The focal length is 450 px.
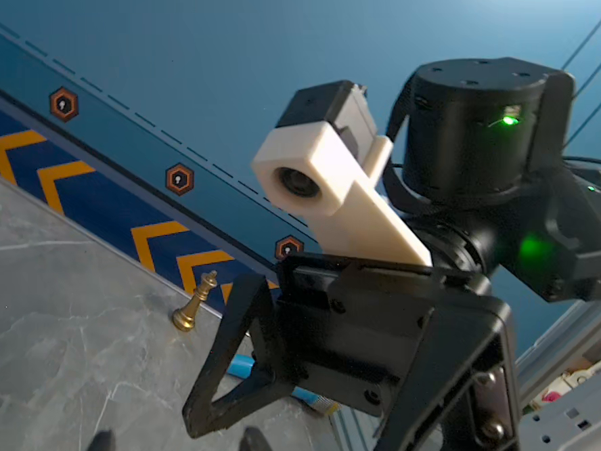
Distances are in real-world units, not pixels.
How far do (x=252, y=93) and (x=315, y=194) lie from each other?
457 mm

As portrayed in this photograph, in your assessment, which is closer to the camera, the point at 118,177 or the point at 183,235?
the point at 118,177

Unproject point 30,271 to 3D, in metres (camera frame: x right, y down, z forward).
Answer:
(-0.288, 0.048, 0.437)

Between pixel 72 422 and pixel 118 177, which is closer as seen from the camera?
pixel 72 422

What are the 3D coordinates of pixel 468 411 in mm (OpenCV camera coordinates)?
(60, 66, 204)

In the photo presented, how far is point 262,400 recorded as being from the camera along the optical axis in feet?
0.80

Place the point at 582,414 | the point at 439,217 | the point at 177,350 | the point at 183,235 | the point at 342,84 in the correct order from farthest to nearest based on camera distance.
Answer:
the point at 183,235, the point at 177,350, the point at 582,414, the point at 439,217, the point at 342,84

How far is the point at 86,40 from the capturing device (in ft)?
1.84

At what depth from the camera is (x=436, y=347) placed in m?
0.19

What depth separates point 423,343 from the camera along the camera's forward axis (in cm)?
19.2

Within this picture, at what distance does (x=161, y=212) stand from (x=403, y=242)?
502 millimetres

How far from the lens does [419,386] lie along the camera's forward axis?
18.2cm

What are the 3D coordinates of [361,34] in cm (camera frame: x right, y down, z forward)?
(7.3, -23.3, 61.8)

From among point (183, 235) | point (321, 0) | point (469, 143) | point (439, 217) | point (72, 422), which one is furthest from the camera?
point (183, 235)

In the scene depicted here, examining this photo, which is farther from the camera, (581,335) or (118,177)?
(581,335)

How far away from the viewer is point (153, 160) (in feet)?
2.06

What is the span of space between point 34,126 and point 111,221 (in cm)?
17.2

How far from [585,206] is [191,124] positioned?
45.8cm

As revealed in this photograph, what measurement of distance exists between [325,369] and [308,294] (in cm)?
3.7

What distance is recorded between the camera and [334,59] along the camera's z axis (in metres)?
0.62

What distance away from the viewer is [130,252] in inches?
26.42

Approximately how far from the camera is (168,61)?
58.8 centimetres

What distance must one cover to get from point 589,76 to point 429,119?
1.684ft
